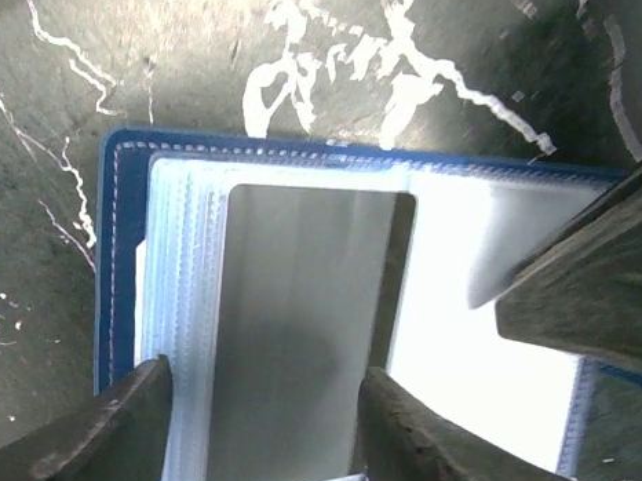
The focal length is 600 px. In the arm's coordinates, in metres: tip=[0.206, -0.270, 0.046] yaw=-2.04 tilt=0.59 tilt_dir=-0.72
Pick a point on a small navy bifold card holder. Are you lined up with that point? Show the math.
Small navy bifold card holder: pixel (307, 259)
Spot straight below the gripper: (252, 353)
Offset right in the picture: about 0.015 m
Offset up in the picture: about 0.026 m
Picture right, in the arm's axes = (cos(yaw), sin(yaw)) = (cos(-2.04), sin(-2.04)) = (-0.452, -0.892)
Picture up, in the arm's axes = (-sin(yaw), cos(yaw)) = (0.892, -0.452)
Move = offset right * picture right + offset up * picture up = 0.015 * (-0.452, -0.892) + 0.026 * (0.892, -0.452) = (0.016, -0.025) m
New position = tip + move = (0.206, -0.270) + (0.016, -0.025) = (0.222, -0.295) m
Distance to move = sqrt(0.016^2 + (-0.025)^2) = 0.030 m
Lined up (within 0.02 m)? 0.030 >= 0.02, so no
